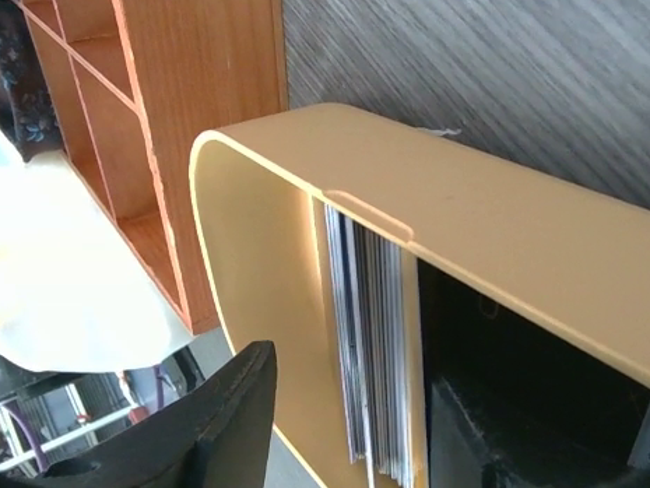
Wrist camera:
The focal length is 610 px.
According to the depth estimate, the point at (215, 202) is 7.2 in from the camera.
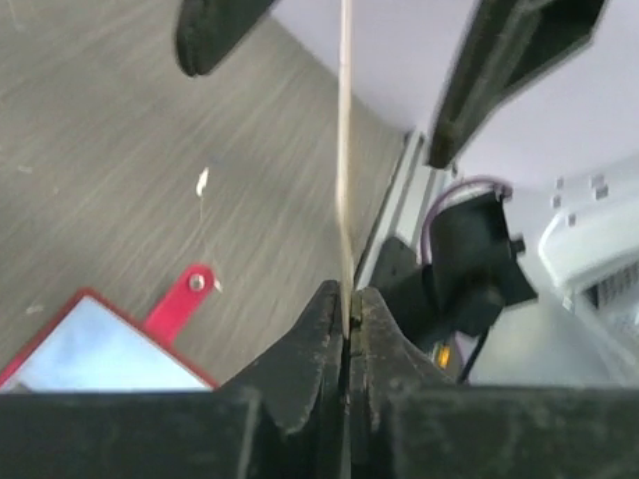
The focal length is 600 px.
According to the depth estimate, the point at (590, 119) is 26.3 in from the camera.
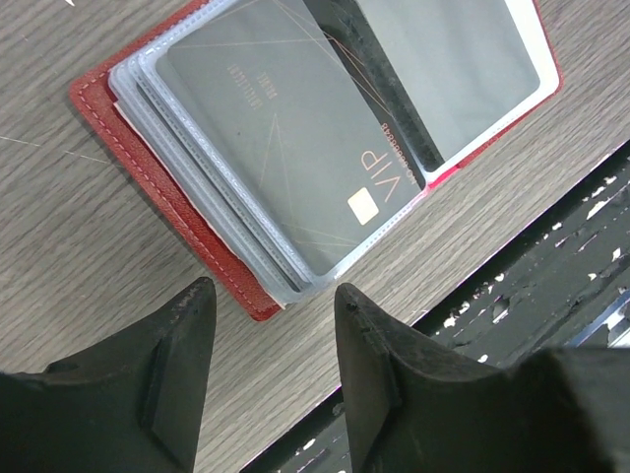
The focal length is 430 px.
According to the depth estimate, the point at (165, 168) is 5.3 in from the camera.
